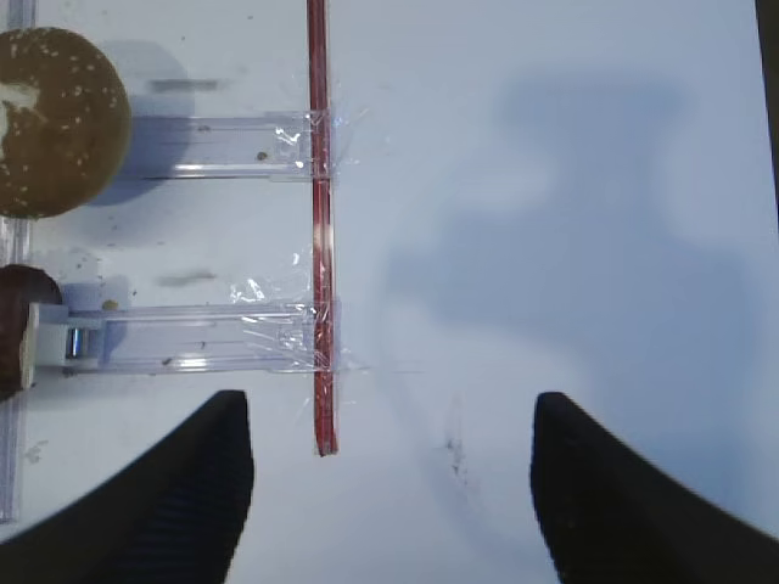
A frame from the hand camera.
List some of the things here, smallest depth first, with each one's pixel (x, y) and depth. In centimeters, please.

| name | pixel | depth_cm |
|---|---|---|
| brown round object | [66, 113] | 26.0 |
| dark brown round object | [21, 286] | 27.4 |
| clear plastic rail | [265, 336] | 32.8 |
| red wooden stick | [323, 242] | 33.5 |
| clear plastic rail | [278, 146] | 33.8 |

